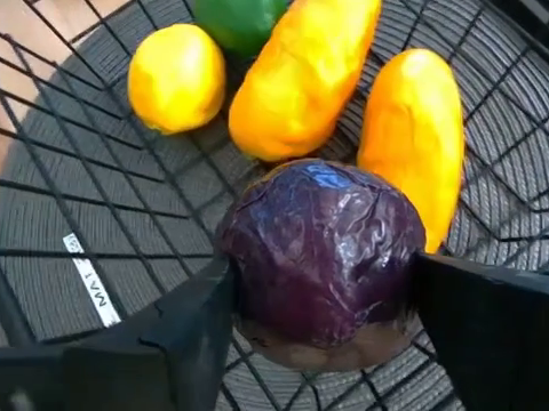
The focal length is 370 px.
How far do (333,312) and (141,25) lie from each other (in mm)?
260

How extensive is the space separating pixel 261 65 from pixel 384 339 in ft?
0.484

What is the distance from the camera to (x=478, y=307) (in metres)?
0.070

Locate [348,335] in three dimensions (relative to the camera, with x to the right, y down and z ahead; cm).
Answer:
(1.8, 3.1, 8.9)

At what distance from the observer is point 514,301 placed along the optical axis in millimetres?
64

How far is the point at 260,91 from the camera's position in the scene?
0.187 m

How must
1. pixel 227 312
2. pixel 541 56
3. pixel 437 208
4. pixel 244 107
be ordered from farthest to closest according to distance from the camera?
pixel 541 56 → pixel 244 107 → pixel 437 208 → pixel 227 312

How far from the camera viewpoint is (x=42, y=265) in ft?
0.752

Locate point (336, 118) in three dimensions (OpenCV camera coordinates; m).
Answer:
(0.033, -0.046, 0.195)

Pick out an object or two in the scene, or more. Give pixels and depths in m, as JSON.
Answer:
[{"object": "green fruit", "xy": [243, 22], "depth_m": 0.208}, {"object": "round purple vegetable", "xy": [319, 268], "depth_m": 0.088}, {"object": "lemon", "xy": [177, 78], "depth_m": 0.201}]

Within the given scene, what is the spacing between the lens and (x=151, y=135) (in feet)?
0.797

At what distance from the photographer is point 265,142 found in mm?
193

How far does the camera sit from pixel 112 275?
0.222m

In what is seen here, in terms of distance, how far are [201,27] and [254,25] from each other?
0.112 ft

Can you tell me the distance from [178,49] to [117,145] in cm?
8.0

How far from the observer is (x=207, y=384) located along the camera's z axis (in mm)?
74

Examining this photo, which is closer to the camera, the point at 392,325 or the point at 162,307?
the point at 162,307

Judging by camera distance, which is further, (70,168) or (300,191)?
(70,168)
